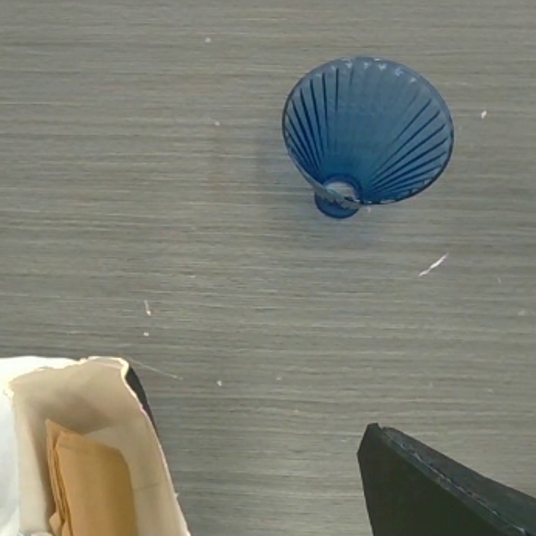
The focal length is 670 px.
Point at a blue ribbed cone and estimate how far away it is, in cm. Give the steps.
Pixel: (366, 115)
Edges: (297, 165), (439, 94)
Size in the image = √((439 − 297)² + (165 − 94)²) = 159 px
Physical size ≈ 8.9 cm
Distance = focal length × physical size / size in the image = 670 × 8.9 / 159 = 37.5 cm
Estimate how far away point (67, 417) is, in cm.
29.7
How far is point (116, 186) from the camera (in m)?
0.45
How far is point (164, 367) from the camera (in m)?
0.42
